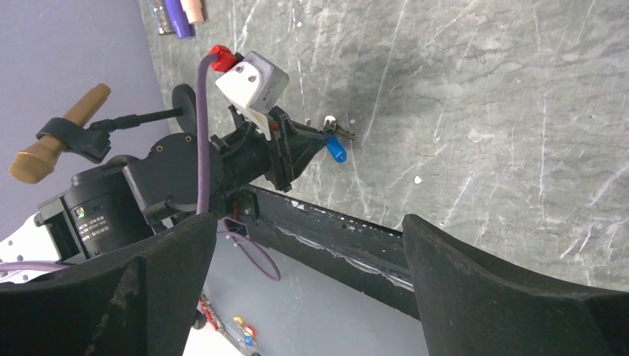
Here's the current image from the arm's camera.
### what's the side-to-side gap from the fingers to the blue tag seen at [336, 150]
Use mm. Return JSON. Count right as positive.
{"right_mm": 26}

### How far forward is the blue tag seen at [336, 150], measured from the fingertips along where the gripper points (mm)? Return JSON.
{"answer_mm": 221}

